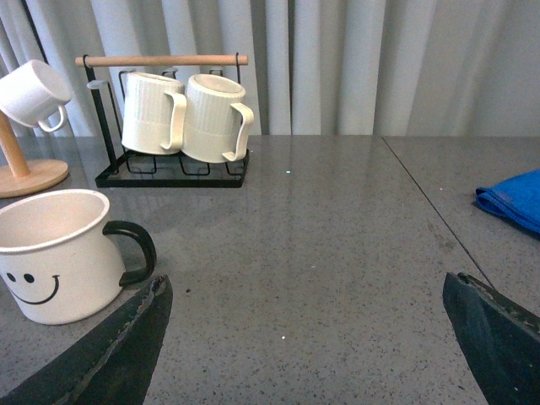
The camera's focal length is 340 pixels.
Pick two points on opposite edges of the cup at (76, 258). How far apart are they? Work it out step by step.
Physical size ≈ 12.0 cm
Endpoints: (44, 193), (101, 308)
Size in the image = √((101 − 44)² + (308 − 193)²) = 128 px
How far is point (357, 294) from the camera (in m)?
0.313
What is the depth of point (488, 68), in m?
0.666
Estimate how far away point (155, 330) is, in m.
0.088
